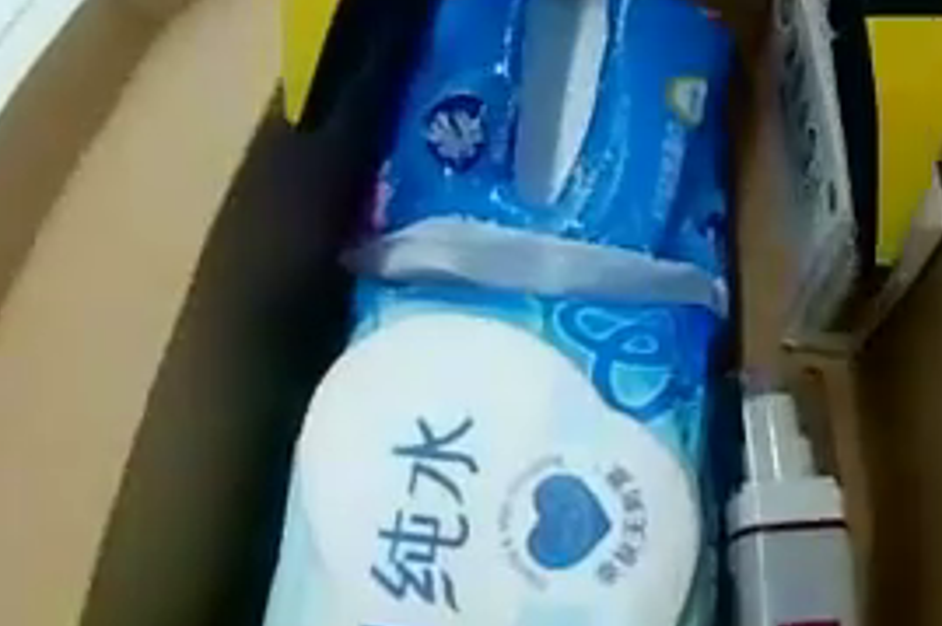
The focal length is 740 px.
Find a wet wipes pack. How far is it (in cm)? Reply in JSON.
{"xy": [492, 589], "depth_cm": 12.0}
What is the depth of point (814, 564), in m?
0.146
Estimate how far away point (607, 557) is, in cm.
12.0
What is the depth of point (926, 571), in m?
0.137
